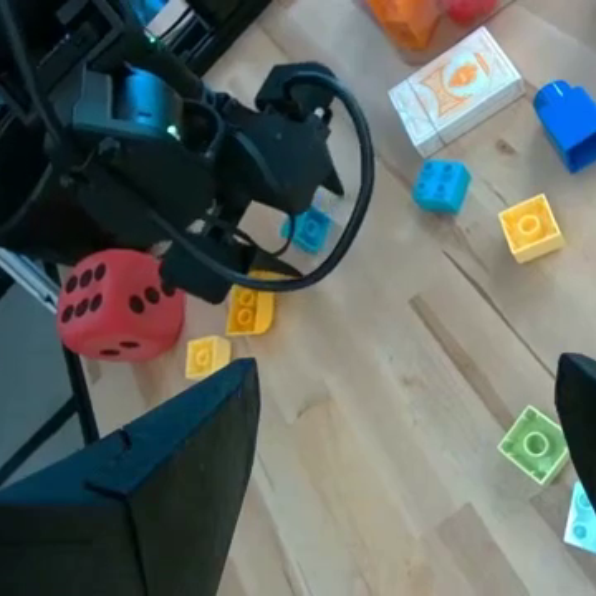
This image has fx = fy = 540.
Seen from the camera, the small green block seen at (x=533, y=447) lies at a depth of thirty-one centimetres.
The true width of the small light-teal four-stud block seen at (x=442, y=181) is four centimetres.
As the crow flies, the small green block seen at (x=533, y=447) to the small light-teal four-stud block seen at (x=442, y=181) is nineteen centimetres.
